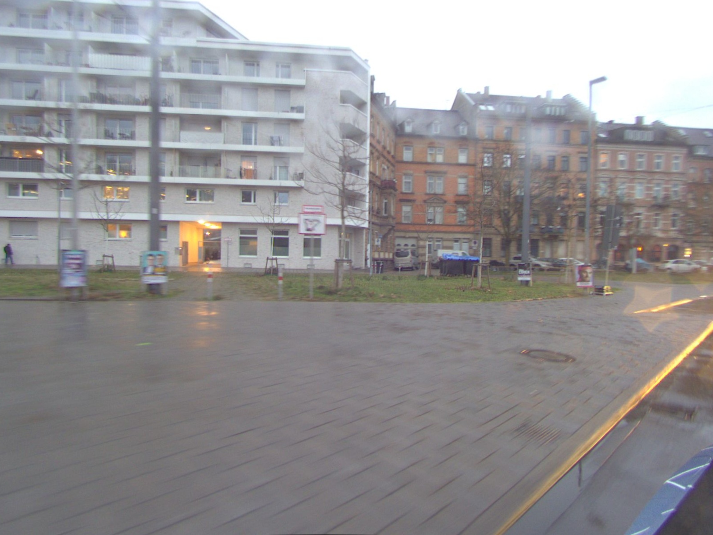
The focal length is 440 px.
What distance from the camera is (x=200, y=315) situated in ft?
29.1

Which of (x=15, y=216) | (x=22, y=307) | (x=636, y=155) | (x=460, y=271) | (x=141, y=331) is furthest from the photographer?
(x=636, y=155)

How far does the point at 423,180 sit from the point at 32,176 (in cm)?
4030

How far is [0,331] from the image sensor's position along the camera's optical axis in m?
6.56

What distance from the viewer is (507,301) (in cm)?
1378

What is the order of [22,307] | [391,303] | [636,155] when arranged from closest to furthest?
[22,307], [391,303], [636,155]

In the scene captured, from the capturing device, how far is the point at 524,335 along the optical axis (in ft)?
27.1

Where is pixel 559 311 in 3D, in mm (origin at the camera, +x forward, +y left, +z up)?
(11998, -5269, -1104)

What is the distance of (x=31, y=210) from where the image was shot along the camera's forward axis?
112ft

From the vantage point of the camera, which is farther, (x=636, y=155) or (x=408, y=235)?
(x=636, y=155)

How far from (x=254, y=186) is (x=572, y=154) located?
4250cm

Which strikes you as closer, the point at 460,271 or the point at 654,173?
the point at 460,271

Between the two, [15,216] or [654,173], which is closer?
[15,216]

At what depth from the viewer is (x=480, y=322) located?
30.7 ft

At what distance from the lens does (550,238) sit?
58322 mm

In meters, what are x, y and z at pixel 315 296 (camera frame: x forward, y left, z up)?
(13.31, 1.26, -0.83)

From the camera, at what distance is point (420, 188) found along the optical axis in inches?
2161

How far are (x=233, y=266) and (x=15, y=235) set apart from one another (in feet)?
58.8

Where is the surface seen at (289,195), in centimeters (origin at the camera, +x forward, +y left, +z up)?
(3738, 572, 590)

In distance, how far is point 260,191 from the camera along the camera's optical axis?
3692 cm

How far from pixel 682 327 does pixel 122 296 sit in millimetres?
13440

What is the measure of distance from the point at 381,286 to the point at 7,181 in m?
33.9

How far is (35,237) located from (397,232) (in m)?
37.2
